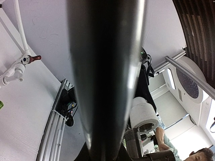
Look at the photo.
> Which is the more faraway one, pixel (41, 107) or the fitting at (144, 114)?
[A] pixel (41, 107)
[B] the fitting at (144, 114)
[A]
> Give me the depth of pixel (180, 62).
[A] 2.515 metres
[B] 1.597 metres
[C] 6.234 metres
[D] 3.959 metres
[A]
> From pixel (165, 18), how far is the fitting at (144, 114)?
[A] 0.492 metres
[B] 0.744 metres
[B]
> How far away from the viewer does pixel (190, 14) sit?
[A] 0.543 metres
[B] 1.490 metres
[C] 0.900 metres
[B]
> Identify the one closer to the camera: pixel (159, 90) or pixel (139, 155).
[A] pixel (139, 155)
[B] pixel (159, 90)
[A]
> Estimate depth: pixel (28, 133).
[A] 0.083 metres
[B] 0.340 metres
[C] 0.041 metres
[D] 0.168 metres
[B]
